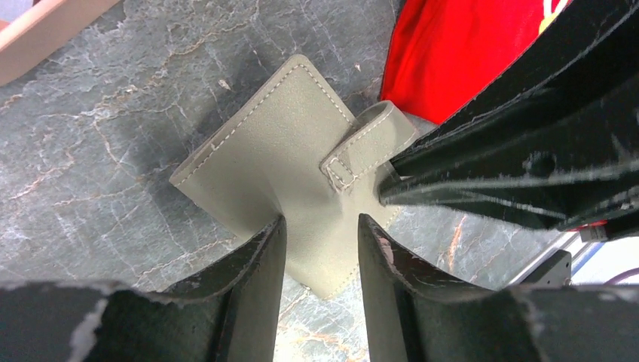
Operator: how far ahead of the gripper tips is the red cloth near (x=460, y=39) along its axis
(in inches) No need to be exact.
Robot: Something like 4 inches.
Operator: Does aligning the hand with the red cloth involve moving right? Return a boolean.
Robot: True
